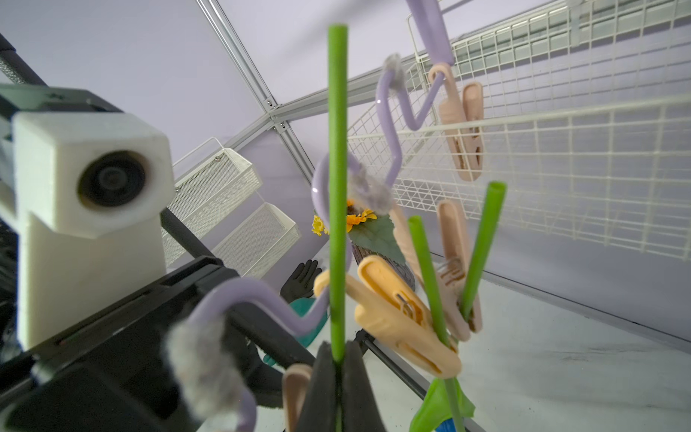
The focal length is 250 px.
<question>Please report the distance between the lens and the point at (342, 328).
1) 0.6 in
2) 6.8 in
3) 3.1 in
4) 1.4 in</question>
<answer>3</answer>
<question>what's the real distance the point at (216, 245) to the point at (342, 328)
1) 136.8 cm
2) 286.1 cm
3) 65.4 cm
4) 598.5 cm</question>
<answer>3</answer>
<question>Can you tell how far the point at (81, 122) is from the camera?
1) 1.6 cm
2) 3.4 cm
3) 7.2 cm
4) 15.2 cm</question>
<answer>3</answer>
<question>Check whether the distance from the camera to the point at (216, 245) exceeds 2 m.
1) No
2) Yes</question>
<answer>1</answer>
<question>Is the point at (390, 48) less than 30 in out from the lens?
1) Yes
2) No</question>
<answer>1</answer>
